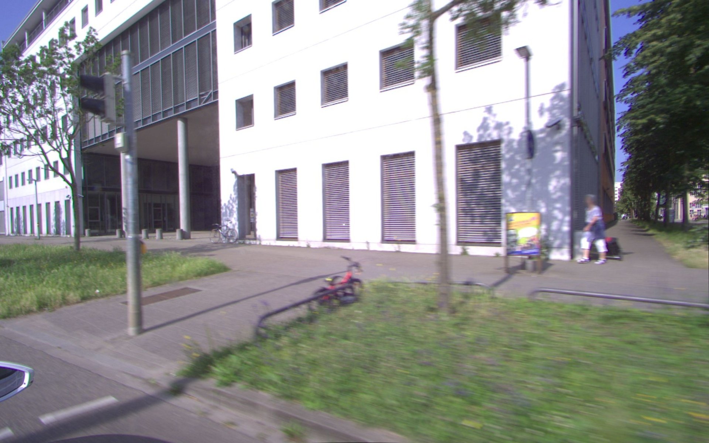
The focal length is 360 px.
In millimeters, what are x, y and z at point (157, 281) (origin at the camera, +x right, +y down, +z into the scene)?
(-4267, 1118, 7853)

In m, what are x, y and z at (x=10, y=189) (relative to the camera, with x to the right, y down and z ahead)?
(-41.43, -4.43, 43.60)

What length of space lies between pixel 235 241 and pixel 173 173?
964 inches

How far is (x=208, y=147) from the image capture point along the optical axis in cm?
3137

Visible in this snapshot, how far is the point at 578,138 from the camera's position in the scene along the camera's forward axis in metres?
10.2

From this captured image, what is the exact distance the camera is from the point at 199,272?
27.8 ft

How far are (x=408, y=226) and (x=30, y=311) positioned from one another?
958 cm

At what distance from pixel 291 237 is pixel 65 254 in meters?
7.76

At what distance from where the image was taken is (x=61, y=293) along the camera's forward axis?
654 cm

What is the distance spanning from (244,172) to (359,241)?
7259 millimetres

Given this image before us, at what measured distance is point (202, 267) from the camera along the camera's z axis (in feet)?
28.8

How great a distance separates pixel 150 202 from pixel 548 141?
42.1 m

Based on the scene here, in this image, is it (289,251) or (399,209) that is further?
(289,251)

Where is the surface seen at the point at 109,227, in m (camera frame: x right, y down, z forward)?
(-22.42, -0.06, 33.16)

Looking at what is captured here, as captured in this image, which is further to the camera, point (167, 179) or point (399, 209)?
point (167, 179)

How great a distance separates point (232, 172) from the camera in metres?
17.7

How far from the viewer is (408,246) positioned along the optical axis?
1198 centimetres

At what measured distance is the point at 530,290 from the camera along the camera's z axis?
20.9ft

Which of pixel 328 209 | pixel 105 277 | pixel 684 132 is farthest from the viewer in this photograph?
pixel 684 132

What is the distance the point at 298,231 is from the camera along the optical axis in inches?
595

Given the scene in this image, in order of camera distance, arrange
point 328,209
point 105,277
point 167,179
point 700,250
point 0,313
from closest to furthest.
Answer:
point 0,313
point 105,277
point 700,250
point 328,209
point 167,179

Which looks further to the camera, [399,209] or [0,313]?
[399,209]

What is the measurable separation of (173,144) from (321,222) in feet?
71.8
